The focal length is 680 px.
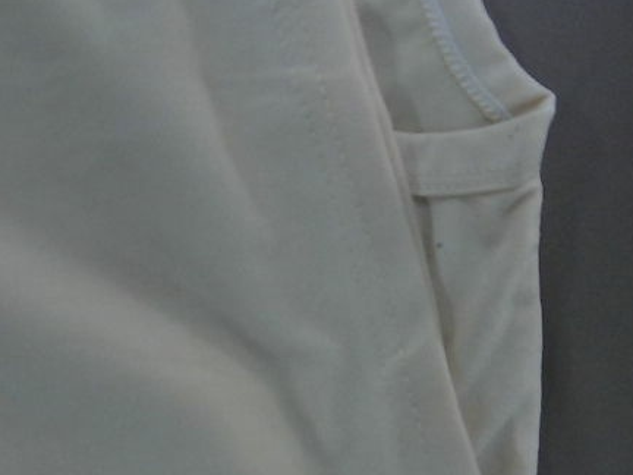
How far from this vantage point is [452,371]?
18.6 cm

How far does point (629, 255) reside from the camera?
18.9cm

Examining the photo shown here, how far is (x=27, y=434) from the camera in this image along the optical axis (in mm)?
189

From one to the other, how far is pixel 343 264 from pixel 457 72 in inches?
2.50

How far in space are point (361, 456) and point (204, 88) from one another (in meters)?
0.109

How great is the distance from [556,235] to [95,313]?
0.424ft

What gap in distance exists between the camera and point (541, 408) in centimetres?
19.1

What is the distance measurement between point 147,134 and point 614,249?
0.443 feet

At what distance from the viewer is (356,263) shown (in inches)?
7.35

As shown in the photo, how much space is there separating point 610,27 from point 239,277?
128 mm

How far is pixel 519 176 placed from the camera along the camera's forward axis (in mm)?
182

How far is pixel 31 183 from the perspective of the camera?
7.43 inches

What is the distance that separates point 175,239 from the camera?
18.6 centimetres

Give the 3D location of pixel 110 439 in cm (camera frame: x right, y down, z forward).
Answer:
(-5.4, 5.3, 18.6)

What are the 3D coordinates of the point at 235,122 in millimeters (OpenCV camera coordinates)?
(-22, -31, 187)

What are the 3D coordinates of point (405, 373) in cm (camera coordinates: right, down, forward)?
(2.4, 3.7, 18.6)

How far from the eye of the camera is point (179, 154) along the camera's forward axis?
18.6cm
